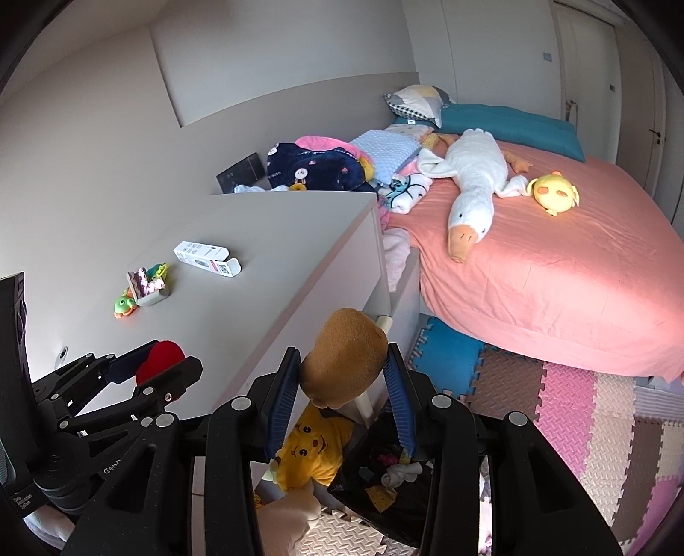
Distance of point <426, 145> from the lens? Depth: 47.4in.
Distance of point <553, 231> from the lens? Depth: 25.7in.
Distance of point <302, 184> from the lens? Depth: 24.9in.
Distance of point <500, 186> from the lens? Depth: 31.5in.
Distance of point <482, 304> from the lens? Depth: 30.4in.
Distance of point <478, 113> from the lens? Depth: 51.3in.
